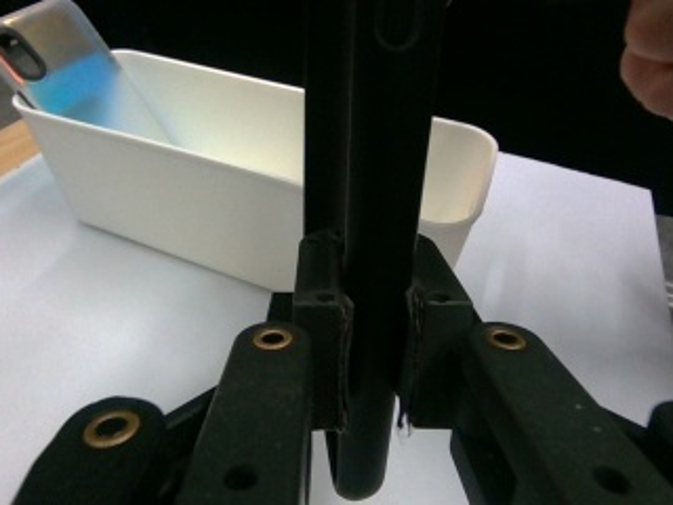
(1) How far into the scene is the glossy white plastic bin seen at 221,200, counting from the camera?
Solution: From the viewpoint of this photo, the glossy white plastic bin seen at 221,200 is 24.6 cm away.
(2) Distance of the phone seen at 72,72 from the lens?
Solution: The range from the camera to the phone seen at 72,72 is 28.8 cm.
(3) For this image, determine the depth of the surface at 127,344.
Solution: Measured from the camera, the surface at 127,344 is 25.7 cm away.
